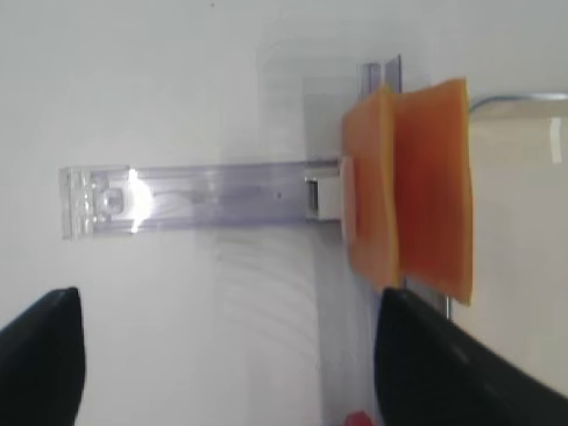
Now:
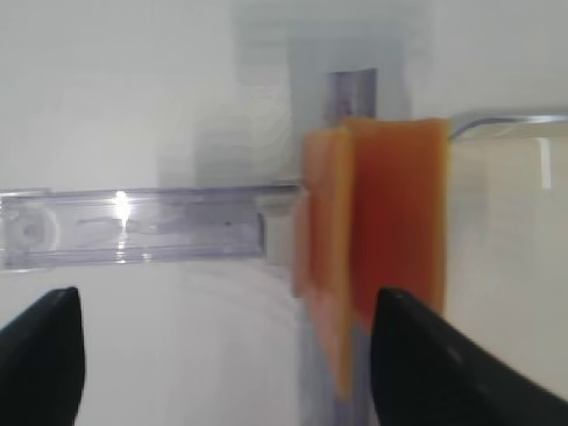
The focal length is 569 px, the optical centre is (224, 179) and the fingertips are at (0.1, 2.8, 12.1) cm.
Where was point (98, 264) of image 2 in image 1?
[170, 231]
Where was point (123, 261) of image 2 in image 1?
[192, 227]
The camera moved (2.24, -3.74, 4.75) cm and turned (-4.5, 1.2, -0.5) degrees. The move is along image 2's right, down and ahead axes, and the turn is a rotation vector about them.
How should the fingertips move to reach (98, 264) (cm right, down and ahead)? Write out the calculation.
Same point in image 1: (170, 231)
Lens distortion: small
Corrected for the turn = (170, 231) rotated by (4.5, -1.2, 0.5) degrees = (158, 186)
Parallax in y = 186 - 264 = -78 px
Pixels from centre = 186 - 179 = 7 px
Depth = (focal length * move down - pixels from centre * move ahead) / parallax = (569 * (-3.74) - 7 * 4.75) / (-78) = (-2128.06 - 33.25) / (-78) = -2161.31 / (-78) = 27.7 cm
Right of the camera = (x - centre x) * depth / focal length = (98 - 224) * 27.7 / 569 = -6.1 cm
Down from the camera = (y - centre y) * depth / focal length = (264 - 179) * 27.7 / 569 = 4.1 cm
Offset = (right, down, depth) - fingertips = (-6.1, 4.1, 27.7) - (0.1, 2.8, 12.1) = (-6.2, 1.3, 15.6) cm
Between the fingers? no
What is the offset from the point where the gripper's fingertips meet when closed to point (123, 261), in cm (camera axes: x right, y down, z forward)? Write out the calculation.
Same point in image 1: (192, 227)
Lens distortion: small
Corrected for the turn = (192, 227) rotated by (4.5, -1.2, 0.5) degrees = (180, 182)
Parallax in y = 182 - 261 = -79 px
Pixels from centre = 182 - 179 = 3 px
Depth = (focal length * move down - pixels from centre * move ahead) / parallax = (569 * (-3.74) - 3 * 4.75) / (-79) = (-2128.06 - 14.25) / (-79) = -2142.31 / (-79) = 27.1 cm
Right of the camera = (x - centre x) * depth / focal length = (123 - 224) * 27.1 / 569 = -4.8 cm
Down from the camera = (y - centre y) * depth / focal length = (261 - 179) * 27.1 / 569 = 3.9 cm
Offset = (right, down, depth) - fingertips = (-4.8, 3.9, 27.1) - (0.1, 2.8, 12.1) = (-4.9, 1.1, 15.0) cm
Between the fingers? no
